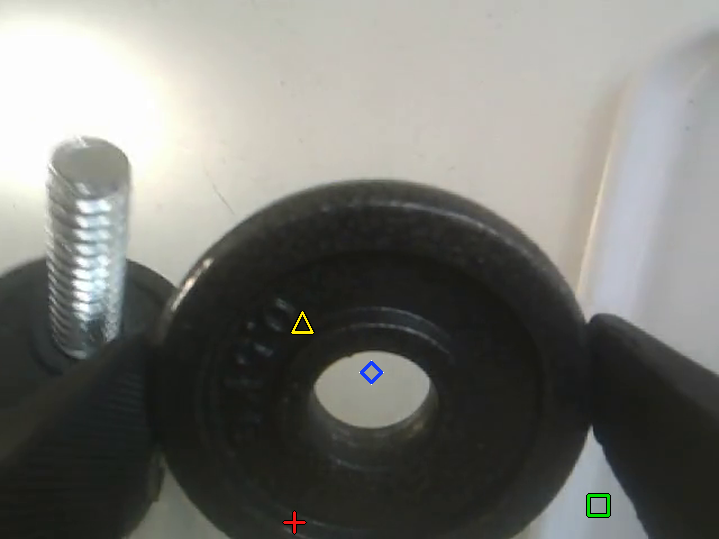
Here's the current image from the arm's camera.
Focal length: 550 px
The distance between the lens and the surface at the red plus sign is 10.1 cm.
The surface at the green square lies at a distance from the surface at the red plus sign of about 14.8 cm.
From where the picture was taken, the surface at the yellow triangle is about 9.7 cm away.
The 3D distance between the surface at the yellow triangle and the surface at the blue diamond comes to 17.1 cm.
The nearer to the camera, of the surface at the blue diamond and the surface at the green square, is the surface at the green square.
